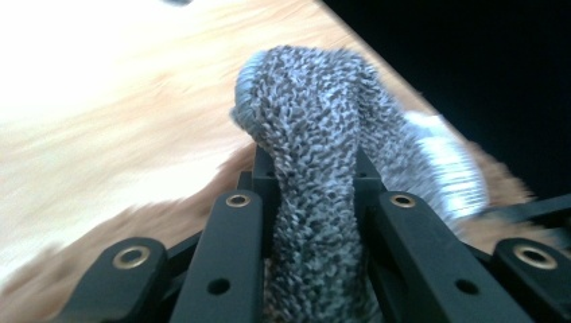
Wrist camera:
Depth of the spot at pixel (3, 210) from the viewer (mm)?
about 164 mm

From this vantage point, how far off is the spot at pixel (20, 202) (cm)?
about 16.9 cm

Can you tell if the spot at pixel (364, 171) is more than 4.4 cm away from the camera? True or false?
true

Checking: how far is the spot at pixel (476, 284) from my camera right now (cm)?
about 5.1 cm

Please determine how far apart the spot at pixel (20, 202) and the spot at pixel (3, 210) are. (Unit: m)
about 0.008 m

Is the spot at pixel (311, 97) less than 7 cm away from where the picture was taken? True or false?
false

